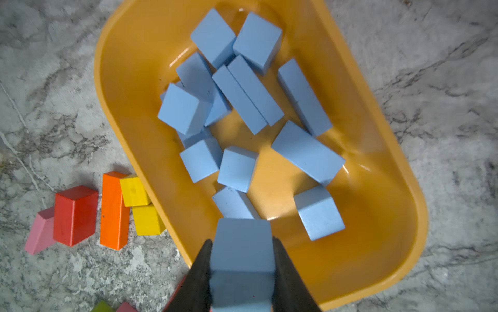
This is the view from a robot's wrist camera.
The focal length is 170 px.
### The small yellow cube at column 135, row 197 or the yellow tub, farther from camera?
The small yellow cube

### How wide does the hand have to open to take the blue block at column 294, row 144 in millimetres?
28 millimetres

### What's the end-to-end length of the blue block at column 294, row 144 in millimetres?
61 millimetres

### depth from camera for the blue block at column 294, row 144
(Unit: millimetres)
158 millimetres

